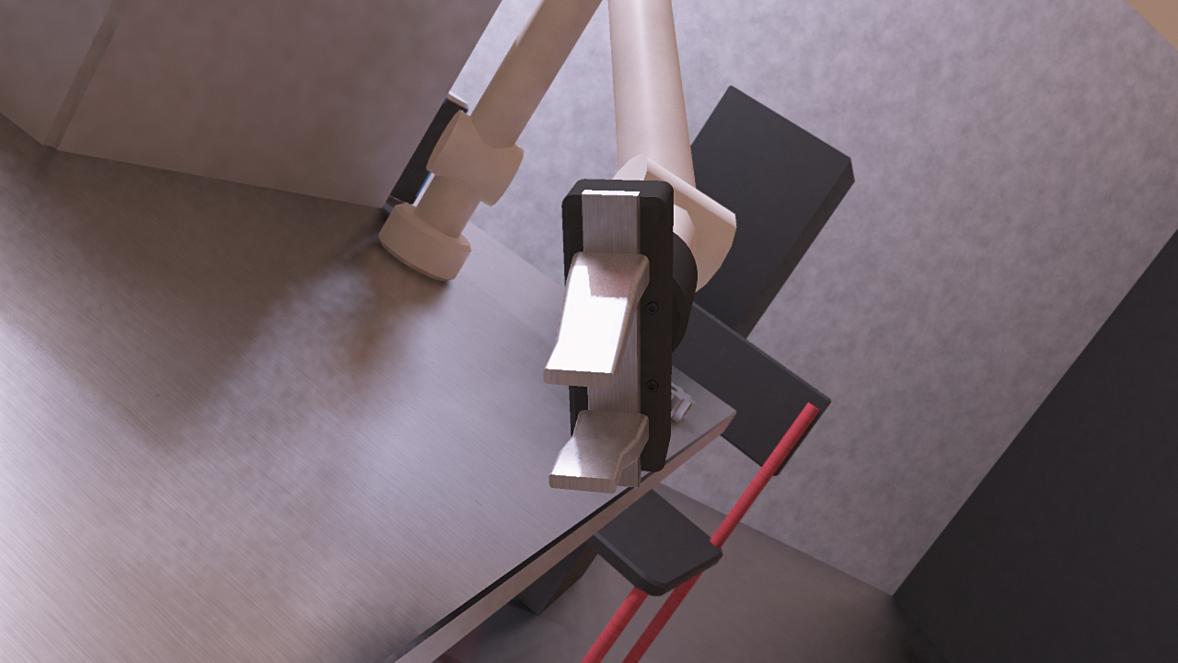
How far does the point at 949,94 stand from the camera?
338.7 cm

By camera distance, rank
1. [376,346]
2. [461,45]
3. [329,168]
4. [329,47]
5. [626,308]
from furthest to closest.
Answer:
[461,45]
[329,168]
[329,47]
[376,346]
[626,308]

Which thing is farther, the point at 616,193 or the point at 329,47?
the point at 329,47

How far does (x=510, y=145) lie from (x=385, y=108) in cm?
12.0

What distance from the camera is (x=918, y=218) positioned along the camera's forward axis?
11.630ft

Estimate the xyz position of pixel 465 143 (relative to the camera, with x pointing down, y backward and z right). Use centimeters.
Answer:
(-14.8, -71.6, -9.7)

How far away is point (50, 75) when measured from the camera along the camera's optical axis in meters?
0.505

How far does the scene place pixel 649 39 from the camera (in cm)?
56.1

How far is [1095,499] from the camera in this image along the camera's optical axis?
3598mm

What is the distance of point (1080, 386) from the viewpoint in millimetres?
3889

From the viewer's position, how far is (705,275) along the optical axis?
1.589 ft

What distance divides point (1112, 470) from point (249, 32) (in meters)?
3.846

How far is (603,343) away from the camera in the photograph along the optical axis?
0.306 meters

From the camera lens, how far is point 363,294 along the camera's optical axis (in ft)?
1.976

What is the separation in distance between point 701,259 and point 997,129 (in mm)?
3437

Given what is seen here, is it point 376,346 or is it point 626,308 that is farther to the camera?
point 376,346

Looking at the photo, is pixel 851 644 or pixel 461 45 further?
pixel 851 644

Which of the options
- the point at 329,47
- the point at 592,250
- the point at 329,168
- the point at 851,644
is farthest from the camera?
the point at 851,644

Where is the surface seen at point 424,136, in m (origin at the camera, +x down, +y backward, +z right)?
(-0.193, -0.908, -0.163)

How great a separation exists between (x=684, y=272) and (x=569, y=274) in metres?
0.083

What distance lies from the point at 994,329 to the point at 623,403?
3836mm

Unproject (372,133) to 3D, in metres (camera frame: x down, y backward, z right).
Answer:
(-0.168, -0.778, -0.184)

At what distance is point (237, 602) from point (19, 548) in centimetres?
6.0
